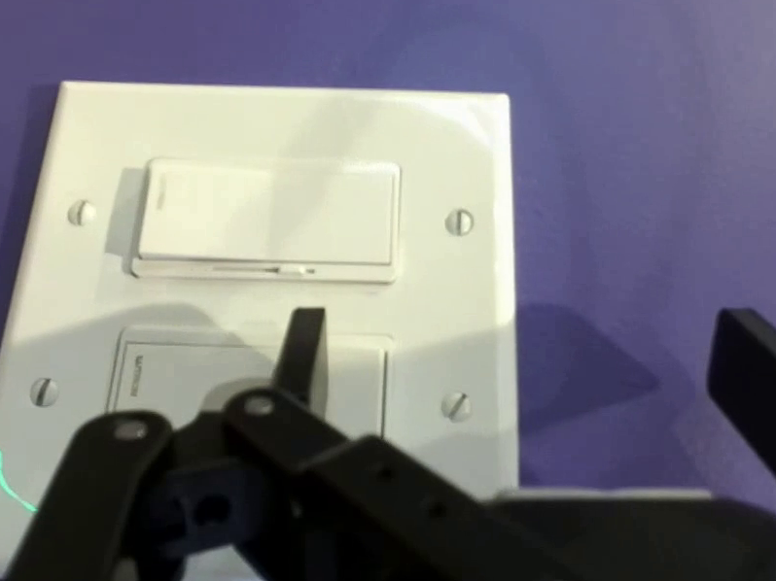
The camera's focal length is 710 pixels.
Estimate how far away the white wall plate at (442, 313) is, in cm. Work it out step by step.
Actual size ~ 12.5 cm
Edge pixels: (3, 330), (515, 330)
Size in pixels = 515 - 3 = 512 px
Depth = focal length * actual size / size in pixels = 710 * 12.5 / 512 = 17.3 cm
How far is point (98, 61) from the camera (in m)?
0.206
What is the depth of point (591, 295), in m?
0.180
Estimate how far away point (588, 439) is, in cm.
16.8
